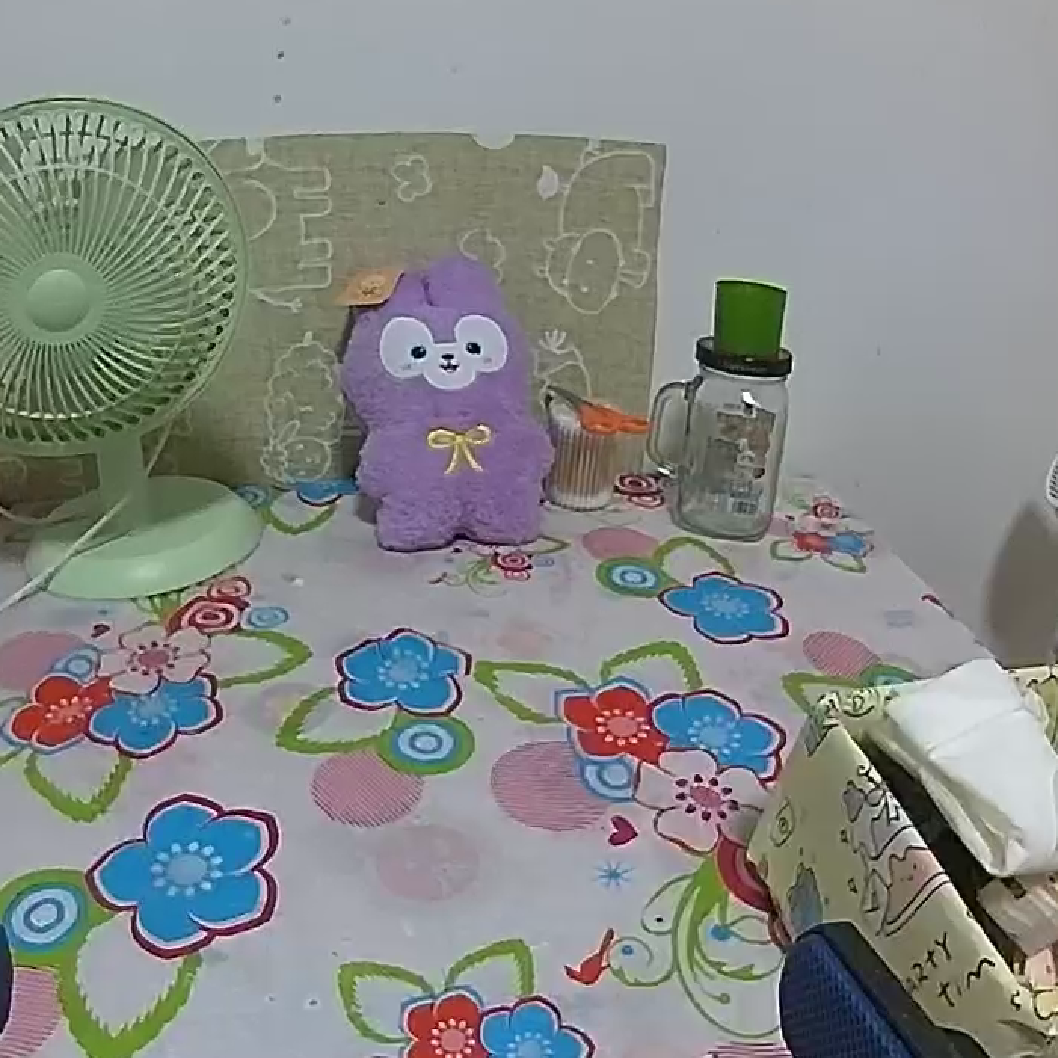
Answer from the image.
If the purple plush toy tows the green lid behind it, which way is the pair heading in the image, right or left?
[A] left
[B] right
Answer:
[A] left
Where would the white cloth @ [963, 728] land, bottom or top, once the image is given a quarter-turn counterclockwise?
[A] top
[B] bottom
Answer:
[A] top
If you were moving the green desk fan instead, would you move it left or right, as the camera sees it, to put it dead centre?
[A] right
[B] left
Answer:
[A] right
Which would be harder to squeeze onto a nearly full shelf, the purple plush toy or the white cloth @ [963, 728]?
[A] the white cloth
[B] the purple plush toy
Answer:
[B] the purple plush toy
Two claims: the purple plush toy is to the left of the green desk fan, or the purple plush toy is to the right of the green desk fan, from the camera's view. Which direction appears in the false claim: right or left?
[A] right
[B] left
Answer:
[B] left
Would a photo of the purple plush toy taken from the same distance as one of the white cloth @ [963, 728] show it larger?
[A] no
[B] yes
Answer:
[B] yes
